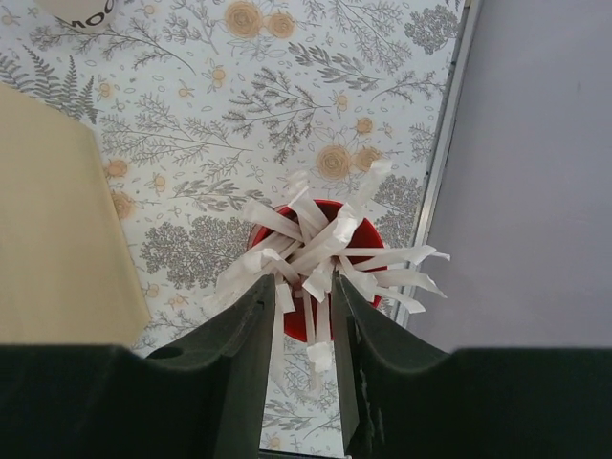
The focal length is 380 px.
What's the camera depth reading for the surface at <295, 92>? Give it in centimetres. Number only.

41.8

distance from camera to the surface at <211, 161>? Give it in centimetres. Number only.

40.8

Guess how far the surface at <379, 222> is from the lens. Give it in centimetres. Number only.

44.3

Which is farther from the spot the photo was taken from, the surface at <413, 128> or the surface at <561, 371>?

surface at <413, 128>

